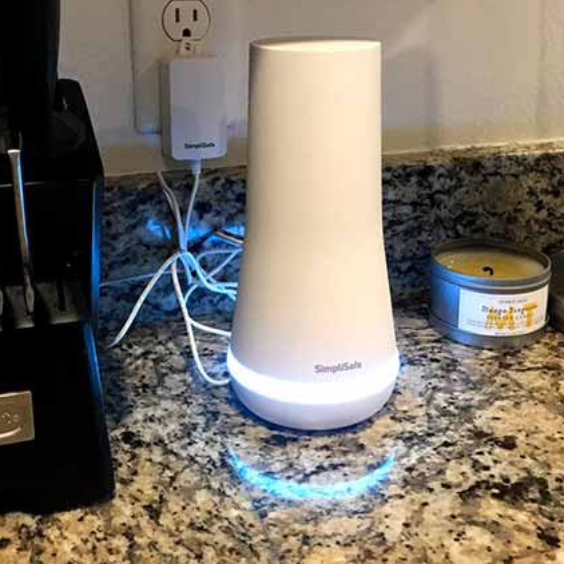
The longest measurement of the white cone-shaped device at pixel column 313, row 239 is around 22 cm.
